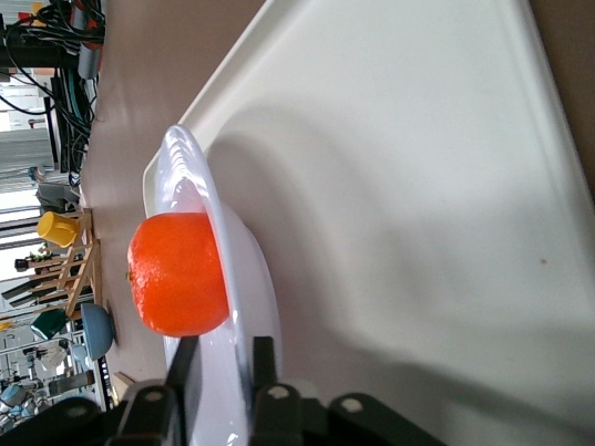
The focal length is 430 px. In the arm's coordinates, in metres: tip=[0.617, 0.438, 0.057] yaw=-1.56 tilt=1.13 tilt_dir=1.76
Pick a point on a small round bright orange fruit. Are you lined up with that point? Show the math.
Small round bright orange fruit: at (174, 259)
Where the gripper would land if lowered vertically: (337, 324)
Offset right in the picture ≈ -0.045 m
Offset up in the picture ≈ 0.025 m
Picture right, in the arm's axes = (cos(yaw), sin(yaw)) = (cos(-1.56), sin(-1.56)) = (0.011, -1.000)
Picture up, in the arm's axes = (-sin(yaw), cos(yaw)) = (1.000, 0.011)
Move = offset right · picture right + offset up · picture up = -0.045 · (0.011, -1.000) + 0.025 · (1.000, 0.011) = (0.025, 0.045) m
New position = tip + move = (0.617, 0.438) + (0.025, 0.045) = (0.642, 0.483) m
Distance to move = √(0.025² + 0.045²) = 0.051 m
Lined up (within 0.02 m)? 0.051 ≥ 0.02, so no
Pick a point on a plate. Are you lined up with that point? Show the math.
Plate: at (174, 179)
Where the gripper would land if lowered vertically: (337, 324)
Offset right in the picture ≈ -0.092 m
Offset up in the picture ≈ 0.051 m
Picture right, in the arm's axes = (cos(yaw), sin(yaw)) = (cos(-1.56), sin(-1.56)) = (0.011, -1.000)
Picture up, in the arm's axes = (-sin(yaw), cos(yaw)) = (1.000, 0.011)
Move = offset right · picture right + offset up · picture up = -0.092 · (0.011, -1.000) + 0.051 · (1.000, 0.011) = (0.050, 0.093) m
New position = tip + move = (0.617, 0.438) + (0.050, 0.093) = (0.667, 0.531) m
Distance to move = √(0.050² + 0.093²) = 0.106 m
Lined up (within 0.02 m)? 0.106 ≥ 0.02, so no
